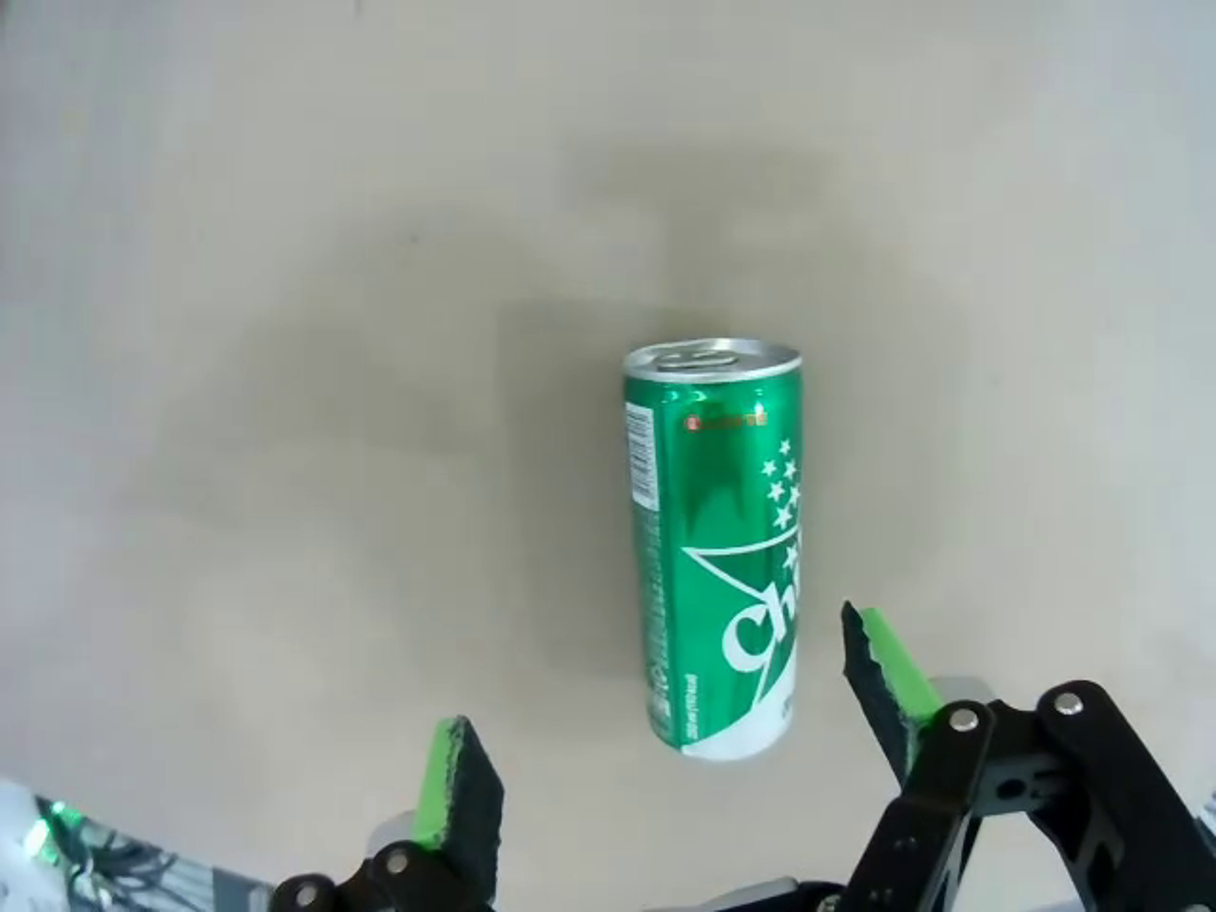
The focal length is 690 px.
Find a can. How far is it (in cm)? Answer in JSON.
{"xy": [717, 551], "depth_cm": 18.4}
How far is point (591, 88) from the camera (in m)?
0.186
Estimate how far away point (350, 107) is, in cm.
18.6
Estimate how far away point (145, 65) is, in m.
0.174
